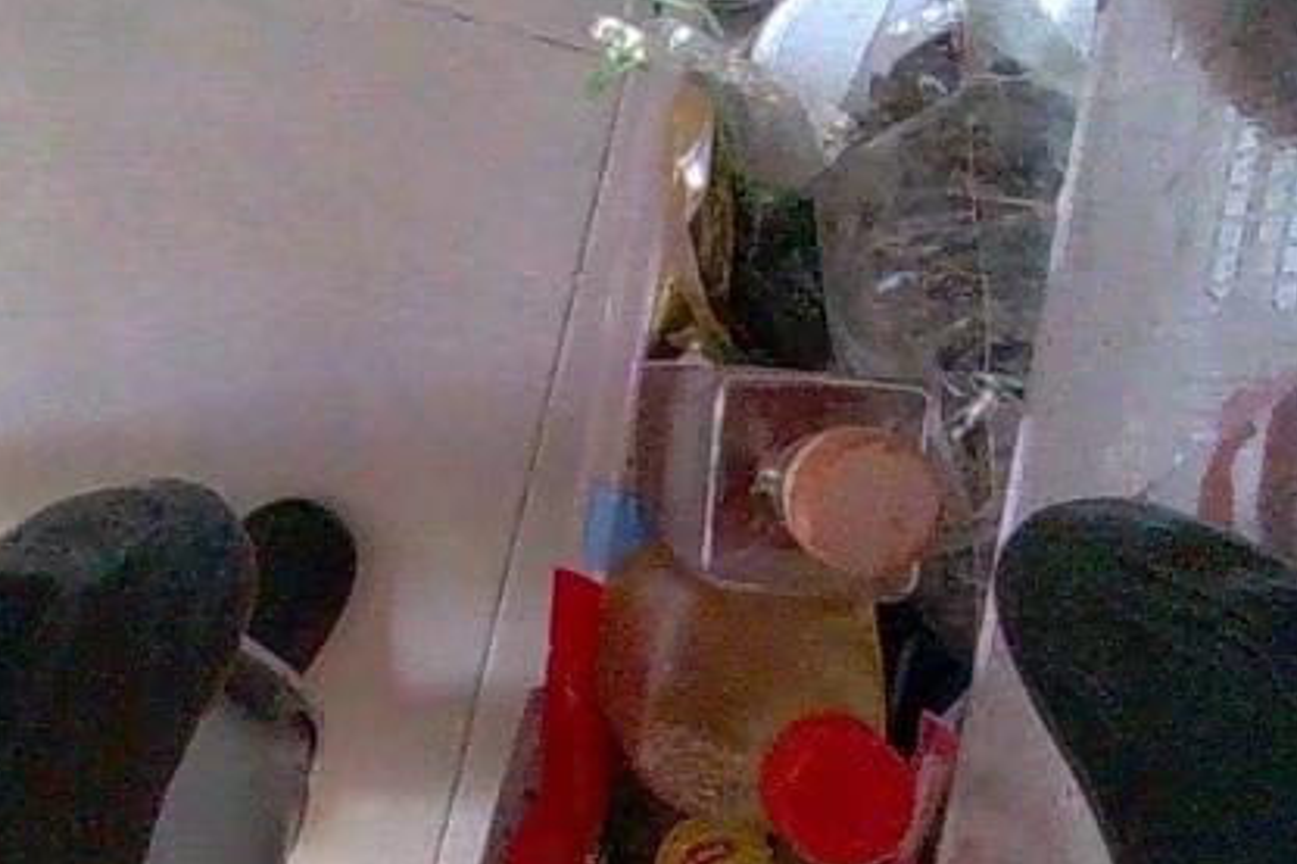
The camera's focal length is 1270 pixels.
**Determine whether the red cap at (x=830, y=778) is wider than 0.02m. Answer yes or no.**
Yes

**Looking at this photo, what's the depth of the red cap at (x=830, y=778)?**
0.325m

